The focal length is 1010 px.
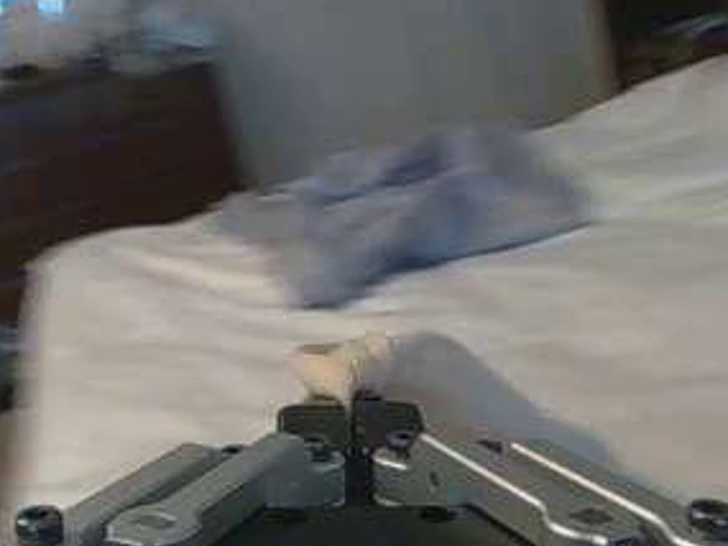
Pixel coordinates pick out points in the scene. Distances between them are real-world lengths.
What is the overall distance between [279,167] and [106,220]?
2.748 feet

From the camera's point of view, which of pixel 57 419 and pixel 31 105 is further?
pixel 31 105

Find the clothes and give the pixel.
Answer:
[358, 363]

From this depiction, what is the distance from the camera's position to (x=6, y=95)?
2.938 m

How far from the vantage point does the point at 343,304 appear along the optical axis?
3.804 ft

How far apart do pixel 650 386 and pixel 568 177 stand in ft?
2.396

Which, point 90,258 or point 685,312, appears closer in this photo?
point 685,312

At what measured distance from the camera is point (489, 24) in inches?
151.84

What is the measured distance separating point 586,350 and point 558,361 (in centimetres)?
3.9

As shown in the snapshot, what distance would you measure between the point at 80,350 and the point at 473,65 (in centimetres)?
290.9

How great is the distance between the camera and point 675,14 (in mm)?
3673

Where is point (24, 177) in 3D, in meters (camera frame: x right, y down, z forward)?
(-1.043, -0.294, 3.014)

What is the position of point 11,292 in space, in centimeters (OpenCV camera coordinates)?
(-109.8, 5.9, 308.1)

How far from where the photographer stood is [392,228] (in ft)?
3.951

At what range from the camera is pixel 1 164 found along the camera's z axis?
9.790ft

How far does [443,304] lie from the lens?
1.076 m

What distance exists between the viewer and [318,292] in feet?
3.798
